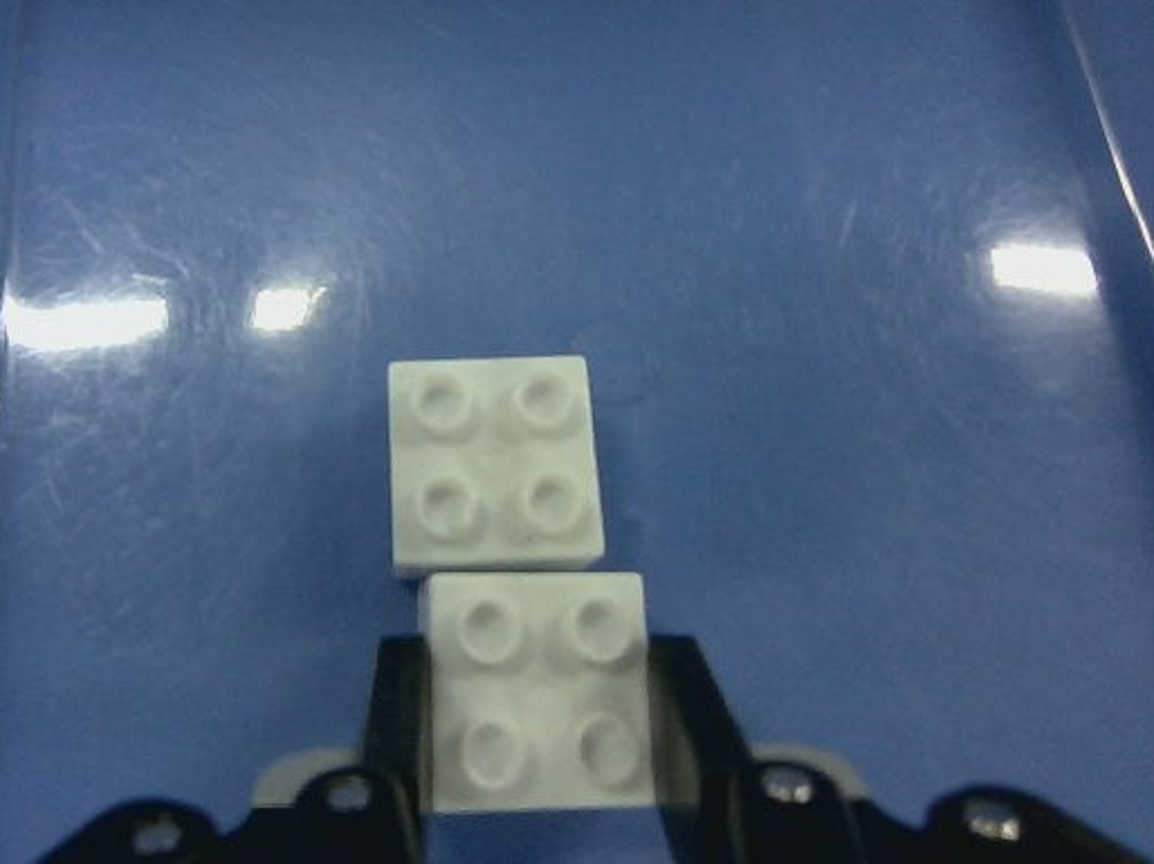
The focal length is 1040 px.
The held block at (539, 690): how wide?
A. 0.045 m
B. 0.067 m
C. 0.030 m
C
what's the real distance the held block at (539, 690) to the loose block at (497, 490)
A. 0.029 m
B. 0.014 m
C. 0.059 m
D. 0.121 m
A
